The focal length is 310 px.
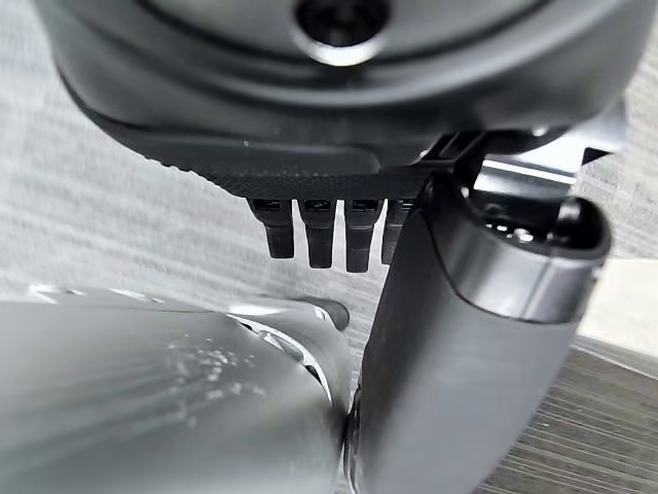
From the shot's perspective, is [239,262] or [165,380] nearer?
[165,380]

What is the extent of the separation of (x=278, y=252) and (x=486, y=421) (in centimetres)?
11.7

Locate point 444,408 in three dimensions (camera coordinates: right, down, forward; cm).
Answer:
(2.2, 3.2, 7.0)

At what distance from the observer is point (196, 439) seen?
7.3 centimetres

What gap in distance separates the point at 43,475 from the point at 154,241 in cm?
63.6

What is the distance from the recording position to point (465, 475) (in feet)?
0.267

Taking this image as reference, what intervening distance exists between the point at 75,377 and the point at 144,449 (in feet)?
0.077

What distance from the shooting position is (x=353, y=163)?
64 mm

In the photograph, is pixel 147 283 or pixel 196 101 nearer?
pixel 196 101

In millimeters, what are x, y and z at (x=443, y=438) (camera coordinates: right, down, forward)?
(24, 42, 75)

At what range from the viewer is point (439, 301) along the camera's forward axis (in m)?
0.060

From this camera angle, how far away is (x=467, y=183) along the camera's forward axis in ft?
0.203

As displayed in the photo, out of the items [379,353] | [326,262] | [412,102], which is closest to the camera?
[412,102]

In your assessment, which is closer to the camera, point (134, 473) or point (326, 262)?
point (134, 473)

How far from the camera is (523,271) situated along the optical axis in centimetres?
5.3

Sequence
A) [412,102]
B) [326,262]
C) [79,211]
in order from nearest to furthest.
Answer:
[412,102] → [326,262] → [79,211]

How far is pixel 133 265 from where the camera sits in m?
0.602

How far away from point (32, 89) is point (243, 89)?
0.800 metres

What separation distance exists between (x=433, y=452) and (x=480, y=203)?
61mm

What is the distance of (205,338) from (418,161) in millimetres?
103

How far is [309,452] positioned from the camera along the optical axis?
0.106 m

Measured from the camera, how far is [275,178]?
0.256 ft

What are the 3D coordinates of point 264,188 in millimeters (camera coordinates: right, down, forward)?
(-22, -20, 86)
